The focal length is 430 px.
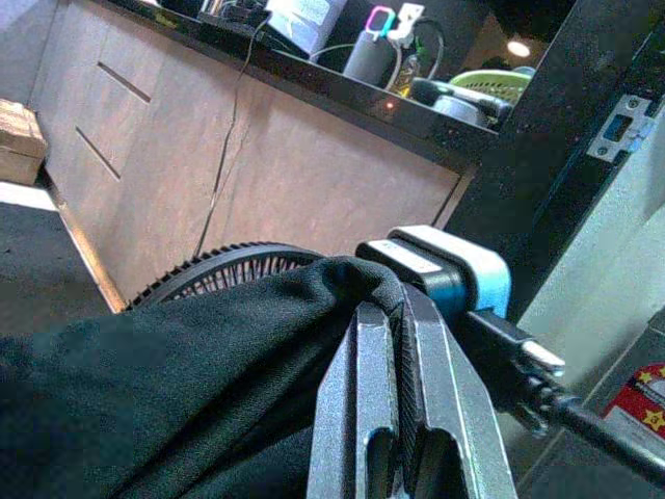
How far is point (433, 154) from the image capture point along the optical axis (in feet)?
2.03

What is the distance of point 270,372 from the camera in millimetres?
101

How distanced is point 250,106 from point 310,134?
0.676ft

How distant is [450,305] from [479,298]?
0.02 meters

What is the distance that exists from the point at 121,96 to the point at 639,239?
4.521 ft

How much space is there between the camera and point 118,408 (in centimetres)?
9.2

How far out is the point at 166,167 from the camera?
3.532 ft

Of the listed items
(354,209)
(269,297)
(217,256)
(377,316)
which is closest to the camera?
(377,316)

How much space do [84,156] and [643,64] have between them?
1.50 m

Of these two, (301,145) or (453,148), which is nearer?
(453,148)

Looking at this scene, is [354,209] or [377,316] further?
[354,209]

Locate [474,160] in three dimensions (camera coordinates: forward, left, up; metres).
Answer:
(0.572, -0.187, 0.120)

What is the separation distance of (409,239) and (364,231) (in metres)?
0.52

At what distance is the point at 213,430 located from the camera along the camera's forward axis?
92 millimetres

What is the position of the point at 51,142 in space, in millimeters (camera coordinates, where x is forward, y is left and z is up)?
(1591, 1068, 402)

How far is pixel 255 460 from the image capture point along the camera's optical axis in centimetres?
8.9

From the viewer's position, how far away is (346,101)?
0.73 m

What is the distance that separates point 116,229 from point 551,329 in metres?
1.12

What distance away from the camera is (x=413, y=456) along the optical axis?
6.4 centimetres

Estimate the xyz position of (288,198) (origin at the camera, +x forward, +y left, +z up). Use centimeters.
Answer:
(79.2, 8.8, 9.6)

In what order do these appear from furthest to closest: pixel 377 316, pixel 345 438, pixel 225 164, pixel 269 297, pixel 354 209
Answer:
pixel 225 164 > pixel 354 209 > pixel 269 297 > pixel 377 316 > pixel 345 438

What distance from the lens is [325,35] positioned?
1.27m

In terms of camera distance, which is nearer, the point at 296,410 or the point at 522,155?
the point at 296,410
